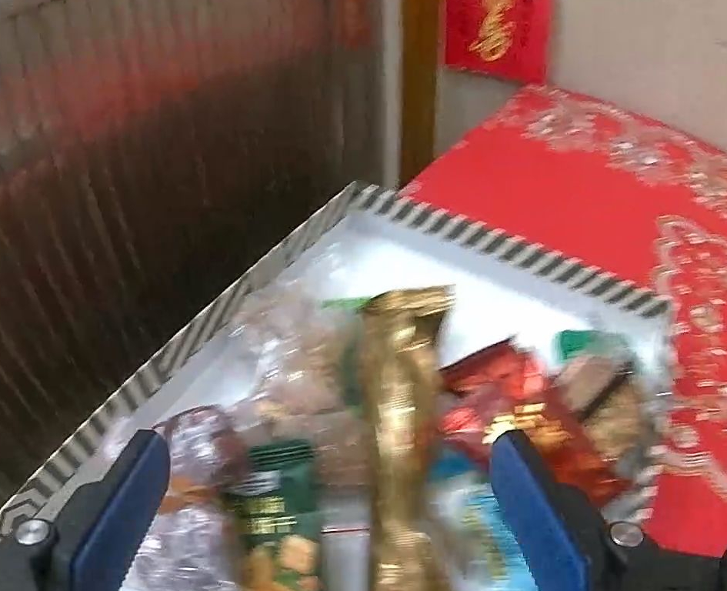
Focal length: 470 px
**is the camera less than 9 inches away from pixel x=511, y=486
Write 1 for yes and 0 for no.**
1

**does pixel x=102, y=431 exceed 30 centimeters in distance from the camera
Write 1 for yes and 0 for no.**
0

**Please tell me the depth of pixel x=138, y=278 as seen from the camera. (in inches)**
Approximately 17.6 inches

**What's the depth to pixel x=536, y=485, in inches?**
Approximately 3.5 inches

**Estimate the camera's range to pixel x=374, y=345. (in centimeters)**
Approximately 20.6 centimeters

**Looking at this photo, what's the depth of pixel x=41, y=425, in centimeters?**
Approximately 38.1 centimeters

